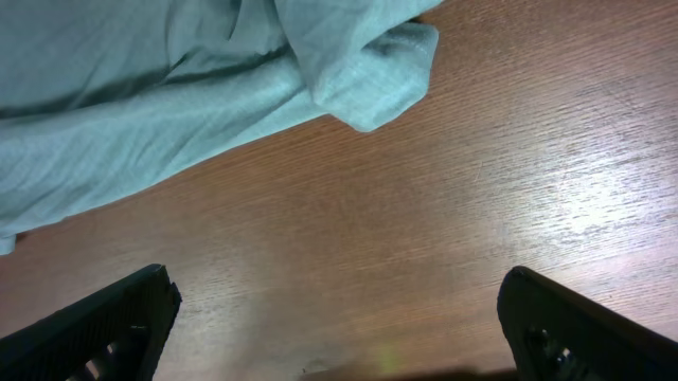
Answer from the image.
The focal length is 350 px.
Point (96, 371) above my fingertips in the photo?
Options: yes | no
no
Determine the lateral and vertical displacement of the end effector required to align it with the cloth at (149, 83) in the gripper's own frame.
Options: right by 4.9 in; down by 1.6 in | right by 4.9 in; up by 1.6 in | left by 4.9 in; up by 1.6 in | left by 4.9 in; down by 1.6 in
left by 4.9 in; up by 1.6 in
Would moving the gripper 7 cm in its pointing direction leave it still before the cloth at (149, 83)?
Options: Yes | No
Yes
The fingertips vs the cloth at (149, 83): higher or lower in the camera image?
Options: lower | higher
lower
